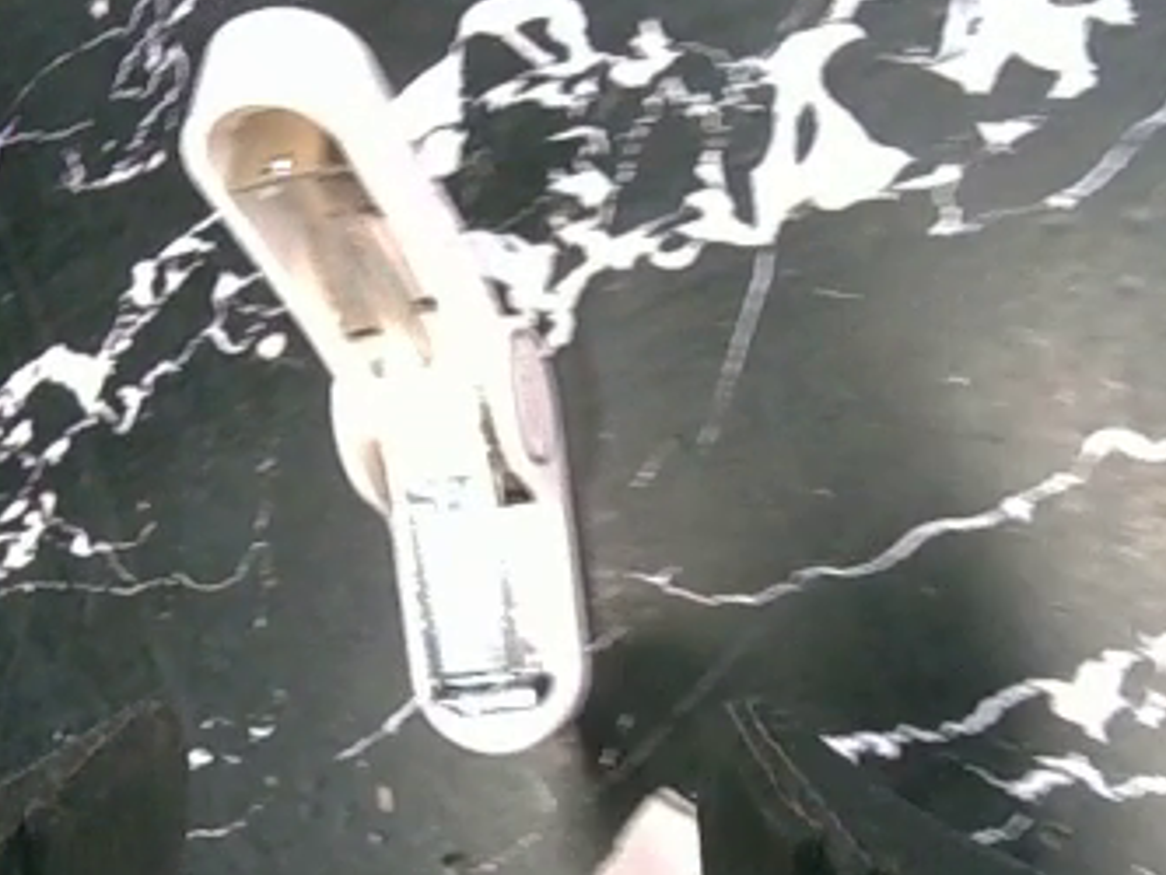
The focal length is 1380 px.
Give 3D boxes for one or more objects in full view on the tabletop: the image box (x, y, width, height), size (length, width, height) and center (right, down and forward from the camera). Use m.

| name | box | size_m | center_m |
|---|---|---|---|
| white plastic stapler | [182, 7, 406, 745] | [0.095, 0.030, 0.070] | [-0.025, -0.001, 0.192] |

